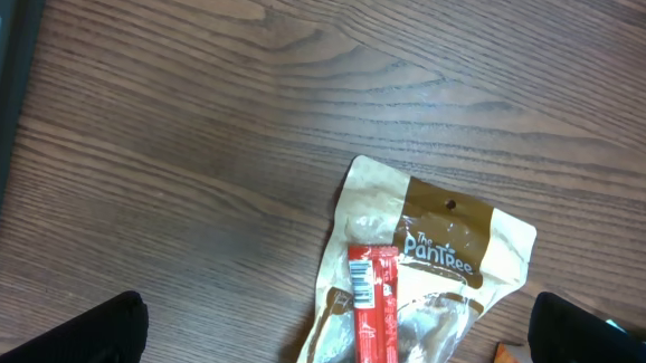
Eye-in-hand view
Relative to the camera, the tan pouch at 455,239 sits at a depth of 25 centimetres.
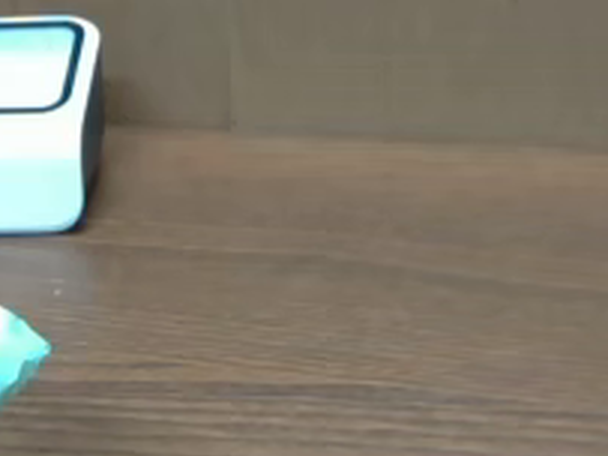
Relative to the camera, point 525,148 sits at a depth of 63 centimetres.
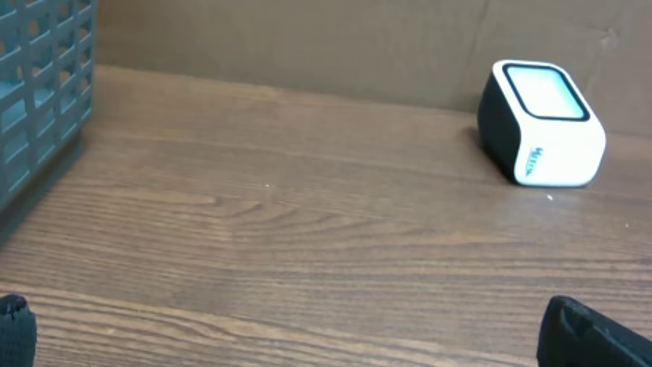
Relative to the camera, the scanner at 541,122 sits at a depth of 47 centimetres.
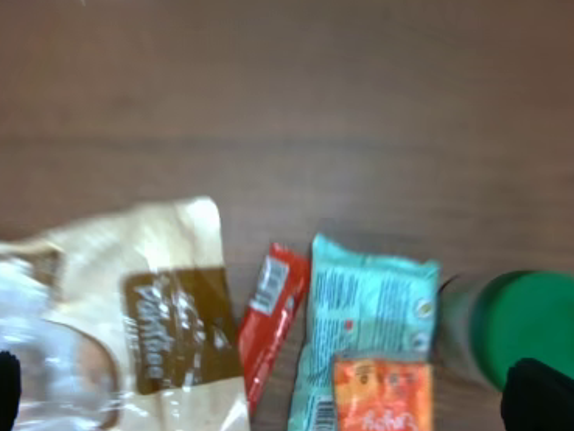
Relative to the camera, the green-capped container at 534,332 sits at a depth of 25 centimetres.
